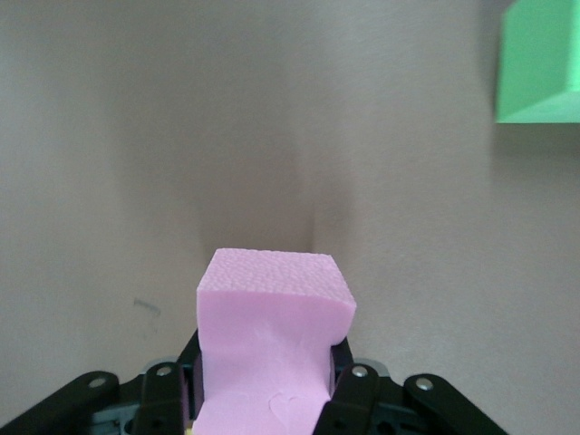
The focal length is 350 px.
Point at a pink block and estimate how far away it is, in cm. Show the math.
Position in the image: (275, 310)
Opposite edges: (200, 341), (333, 345)
Size in pixels = sqrt((333 - 200)^2 + (345 - 341)^2) = 133 px
Physical size: about 4.9 cm
Depth = focal length * physical size / size in pixels = 350 * 4.9 / 133 = 12.9 cm
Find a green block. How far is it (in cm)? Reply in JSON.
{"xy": [538, 85], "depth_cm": 16.1}
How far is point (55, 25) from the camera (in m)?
0.225
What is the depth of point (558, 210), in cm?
20.0
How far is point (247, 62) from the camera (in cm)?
21.3
